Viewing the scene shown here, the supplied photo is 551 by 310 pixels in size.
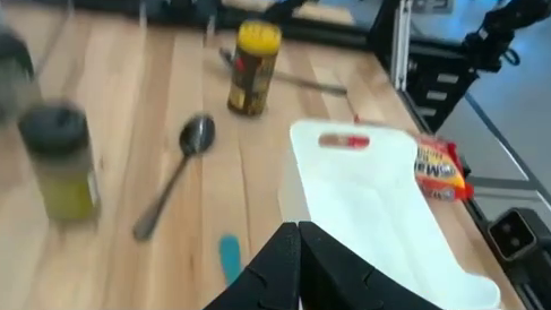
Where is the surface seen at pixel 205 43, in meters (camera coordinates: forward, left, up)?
(0.595, 0.113, 0.179)

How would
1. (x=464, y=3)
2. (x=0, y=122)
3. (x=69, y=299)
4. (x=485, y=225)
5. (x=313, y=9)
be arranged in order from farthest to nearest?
(x=464, y=3) > (x=313, y=9) > (x=485, y=225) > (x=0, y=122) > (x=69, y=299)

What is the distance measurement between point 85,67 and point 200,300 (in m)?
0.357

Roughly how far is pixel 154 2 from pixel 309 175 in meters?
0.403

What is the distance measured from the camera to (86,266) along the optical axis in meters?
0.294

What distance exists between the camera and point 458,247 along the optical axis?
0.402 m

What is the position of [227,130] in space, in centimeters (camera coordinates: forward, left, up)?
(45.6, 5.9, 3.0)

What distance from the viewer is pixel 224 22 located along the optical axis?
628 millimetres

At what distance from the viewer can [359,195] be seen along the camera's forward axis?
1.385ft

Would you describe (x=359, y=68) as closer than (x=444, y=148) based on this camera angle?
No

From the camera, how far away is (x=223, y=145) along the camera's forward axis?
1.430ft

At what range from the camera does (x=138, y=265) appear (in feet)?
1.000

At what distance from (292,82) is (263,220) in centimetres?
27.2

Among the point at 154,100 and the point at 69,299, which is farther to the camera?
the point at 154,100

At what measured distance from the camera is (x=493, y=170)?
6.478 ft

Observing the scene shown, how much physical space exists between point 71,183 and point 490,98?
2.796 metres

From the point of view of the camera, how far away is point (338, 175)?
16.32 inches

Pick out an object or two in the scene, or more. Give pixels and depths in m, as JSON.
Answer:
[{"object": "yellow-lidded jar", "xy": [251, 67], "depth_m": 0.430}, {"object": "tray", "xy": [379, 214], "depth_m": 0.406}]
